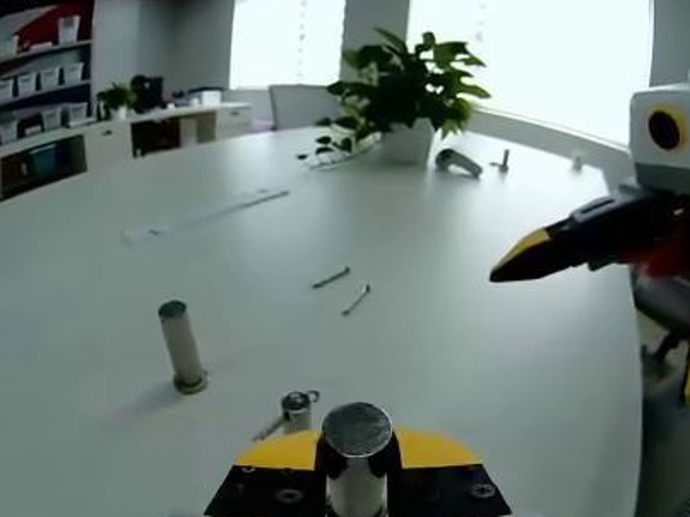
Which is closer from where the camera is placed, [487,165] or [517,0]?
[487,165]

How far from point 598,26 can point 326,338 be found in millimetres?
2556

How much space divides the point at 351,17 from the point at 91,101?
11.214ft

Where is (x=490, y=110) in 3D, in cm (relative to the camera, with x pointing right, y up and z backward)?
(100.2, 103.7, -223.7)

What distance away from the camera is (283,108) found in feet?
5.34

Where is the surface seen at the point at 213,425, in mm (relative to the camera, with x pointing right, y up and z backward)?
(-84, -105, -203)

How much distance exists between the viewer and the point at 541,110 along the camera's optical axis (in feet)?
6.61

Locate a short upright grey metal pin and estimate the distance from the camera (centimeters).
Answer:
(358, 461), 8.8 centimeters

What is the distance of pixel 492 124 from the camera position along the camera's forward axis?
2254 millimetres

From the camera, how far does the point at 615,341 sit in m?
0.29

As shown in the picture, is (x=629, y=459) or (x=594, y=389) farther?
(x=594, y=389)

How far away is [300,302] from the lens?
333mm

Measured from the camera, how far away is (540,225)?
59.0cm

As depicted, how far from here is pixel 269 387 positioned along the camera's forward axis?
237 mm

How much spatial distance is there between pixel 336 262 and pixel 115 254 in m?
0.28

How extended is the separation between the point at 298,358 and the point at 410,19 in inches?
110.44

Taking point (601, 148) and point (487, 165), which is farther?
point (601, 148)

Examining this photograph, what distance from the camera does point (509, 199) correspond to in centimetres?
71.5
